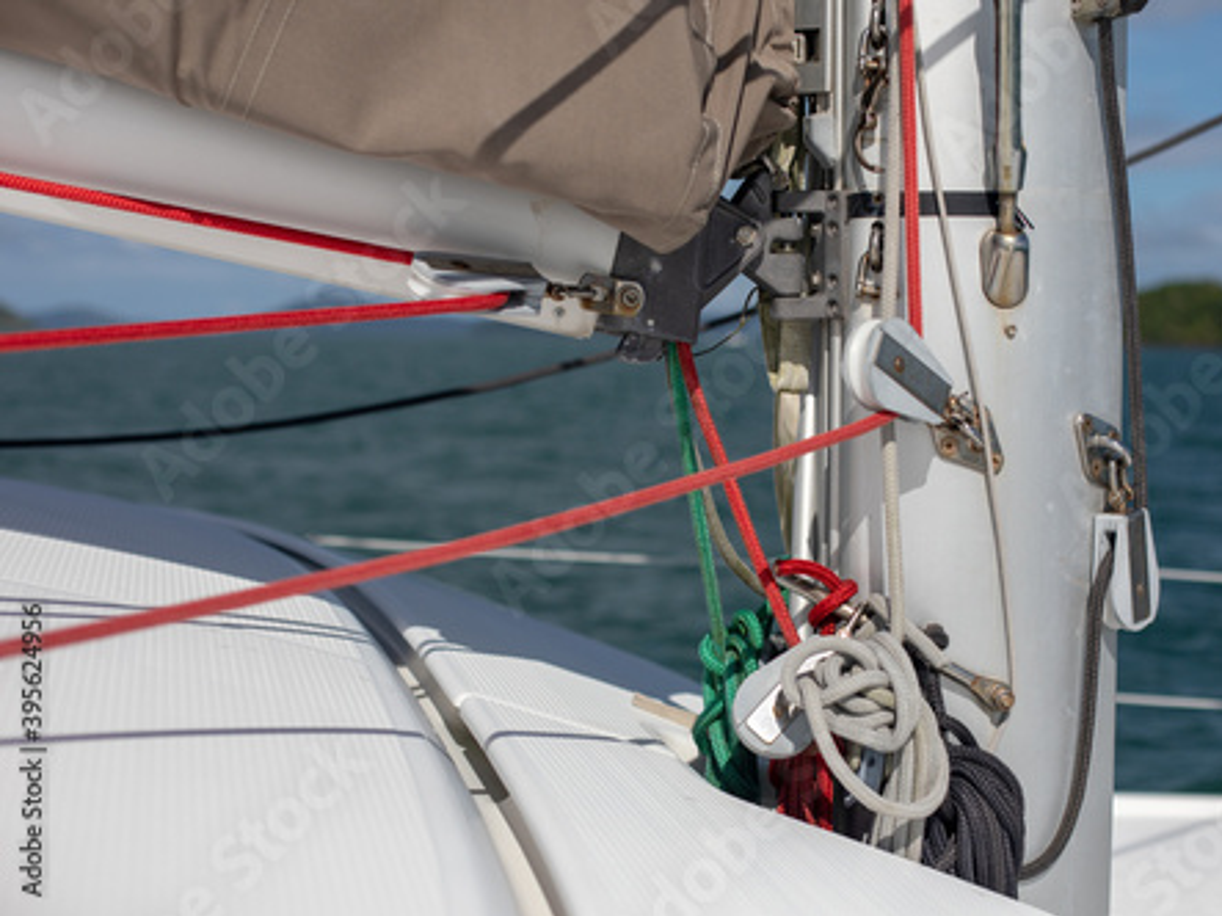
[request] How far is the metal bracket seen at (x=679, y=277) beyond point (x=224, y=17) as seen from the camera, in metres?
[reply] 0.31 metres
[request] distance from the green rope seen at (x=696, y=498) to the red rope seen at (x=737, y=500), in metres?
[reply] 0.07 metres
[request] Depth of the red rope seen at (x=737, y=500) from the viewer, in metres?
[reply] 2.40 metres
